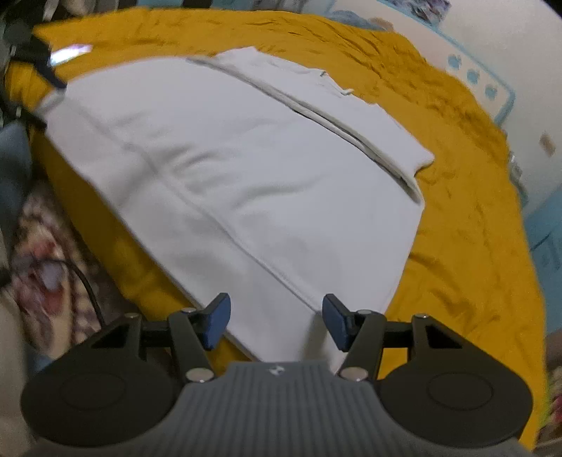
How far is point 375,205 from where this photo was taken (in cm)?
30.7

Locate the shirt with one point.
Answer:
(246,169)

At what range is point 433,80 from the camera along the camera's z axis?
1109 mm

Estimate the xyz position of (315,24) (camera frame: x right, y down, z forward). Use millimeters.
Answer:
(202, -1118, 1043)

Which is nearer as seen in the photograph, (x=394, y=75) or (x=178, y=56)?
(x=178, y=56)

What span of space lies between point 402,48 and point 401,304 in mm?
1640

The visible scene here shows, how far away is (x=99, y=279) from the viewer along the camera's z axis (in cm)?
24.2

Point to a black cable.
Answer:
(88, 281)

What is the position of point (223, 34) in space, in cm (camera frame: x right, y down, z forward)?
(-16.9, -63.9, 64.2)

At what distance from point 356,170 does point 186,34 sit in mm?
656

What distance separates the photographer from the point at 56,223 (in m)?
0.250

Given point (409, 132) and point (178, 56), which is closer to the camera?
point (178, 56)

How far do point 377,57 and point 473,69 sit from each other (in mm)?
881

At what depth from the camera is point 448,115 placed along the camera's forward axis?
95.2 centimetres

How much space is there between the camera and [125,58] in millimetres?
381

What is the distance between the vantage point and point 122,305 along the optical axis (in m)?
0.237

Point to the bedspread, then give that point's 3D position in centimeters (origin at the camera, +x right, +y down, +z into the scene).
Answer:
(474,246), at (34.5, 1.8, 36.4)

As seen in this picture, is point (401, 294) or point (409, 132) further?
point (409, 132)

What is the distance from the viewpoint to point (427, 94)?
96.7cm

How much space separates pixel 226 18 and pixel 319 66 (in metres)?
0.500
